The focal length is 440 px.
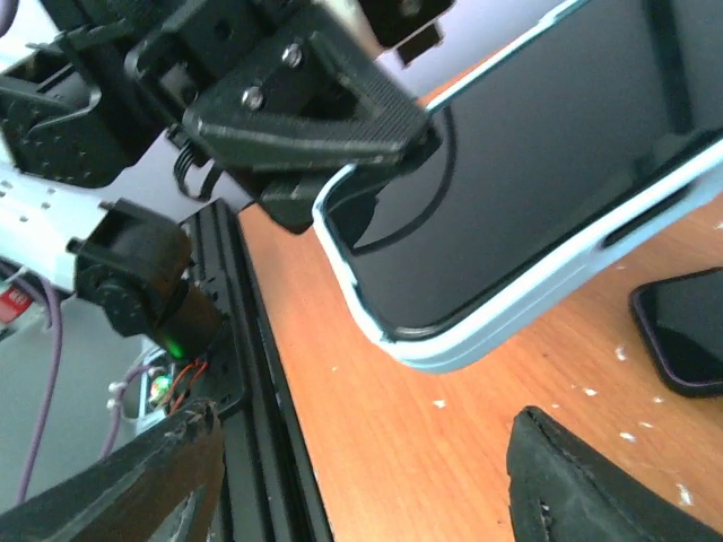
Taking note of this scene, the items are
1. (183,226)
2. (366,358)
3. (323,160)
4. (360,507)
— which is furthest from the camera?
(183,226)

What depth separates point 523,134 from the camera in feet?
0.35

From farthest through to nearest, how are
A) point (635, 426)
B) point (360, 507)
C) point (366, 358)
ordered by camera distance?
point (366, 358), point (360, 507), point (635, 426)

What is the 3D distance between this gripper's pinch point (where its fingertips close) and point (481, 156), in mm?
69

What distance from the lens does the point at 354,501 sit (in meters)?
0.27

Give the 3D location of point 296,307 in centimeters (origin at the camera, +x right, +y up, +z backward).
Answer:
(-6.2, -3.7, -42.6)

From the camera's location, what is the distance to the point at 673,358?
0.24 metres

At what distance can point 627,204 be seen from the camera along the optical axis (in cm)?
7.9

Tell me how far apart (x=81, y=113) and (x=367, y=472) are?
26.7cm

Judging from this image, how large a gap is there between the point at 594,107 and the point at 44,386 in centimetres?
65.0

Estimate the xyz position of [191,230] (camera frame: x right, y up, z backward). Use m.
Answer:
(-0.250, 0.056, -0.650)

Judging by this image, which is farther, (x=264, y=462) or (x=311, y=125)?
(x=264, y=462)

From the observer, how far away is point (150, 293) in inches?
13.45

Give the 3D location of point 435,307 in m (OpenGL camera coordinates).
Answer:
(0.015, -0.008, -0.088)

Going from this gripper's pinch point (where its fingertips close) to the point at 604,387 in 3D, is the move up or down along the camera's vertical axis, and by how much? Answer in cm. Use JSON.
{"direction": "down", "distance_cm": 3.6}

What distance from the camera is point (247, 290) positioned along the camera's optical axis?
0.48m

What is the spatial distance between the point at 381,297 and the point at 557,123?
5.8 cm

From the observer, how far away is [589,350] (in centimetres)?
27.2

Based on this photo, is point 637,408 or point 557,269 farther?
point 637,408

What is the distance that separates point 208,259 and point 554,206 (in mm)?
527

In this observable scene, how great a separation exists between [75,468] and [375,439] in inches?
12.11

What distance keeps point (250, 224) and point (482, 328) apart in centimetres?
53.7

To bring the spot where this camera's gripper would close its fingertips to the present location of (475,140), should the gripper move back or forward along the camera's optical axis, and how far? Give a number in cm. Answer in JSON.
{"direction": "forward", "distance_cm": 2.0}

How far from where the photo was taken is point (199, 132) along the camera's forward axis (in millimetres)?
152

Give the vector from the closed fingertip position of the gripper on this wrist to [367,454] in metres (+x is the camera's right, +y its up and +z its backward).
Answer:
(0.003, -0.090, -0.195)

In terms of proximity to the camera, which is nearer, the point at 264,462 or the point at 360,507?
the point at 360,507

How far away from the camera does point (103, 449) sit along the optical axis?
394 mm
